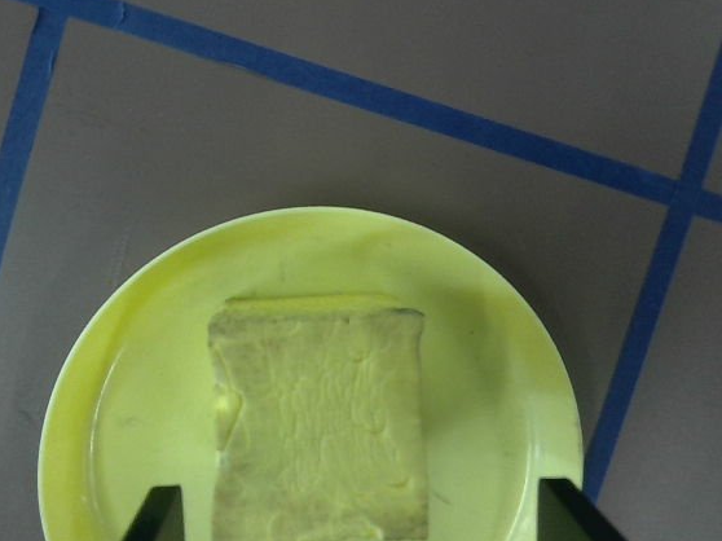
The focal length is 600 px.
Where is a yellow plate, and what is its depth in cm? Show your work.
Position in the image: (128, 429)
Edge pixels: (52, 396), (572, 396)
Span in the image = 572 - 52 = 520 px
Physical span: about 18.1 cm
Distance from the camera = focal length * physical span / span in the image = 600 * 18.1 / 520 = 20.9 cm
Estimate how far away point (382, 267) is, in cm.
21.4
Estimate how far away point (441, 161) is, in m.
0.221
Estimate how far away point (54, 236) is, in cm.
21.3
